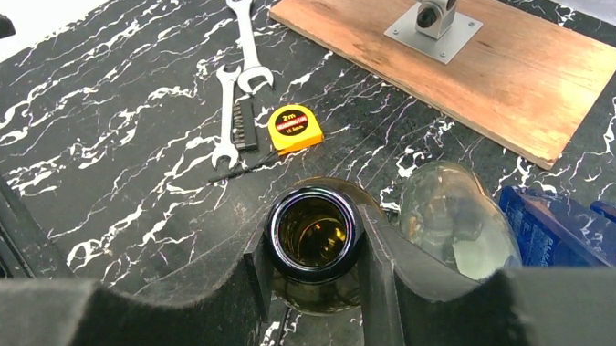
will need to grip the tape measure, how wide is it
Reply in plain English.

To grasp the tape measure, the gripper must open about 57 mm.

How far back from the lens is the tape measure? Reply in plain English.

Looking through the camera, the tape measure is about 463 mm away.

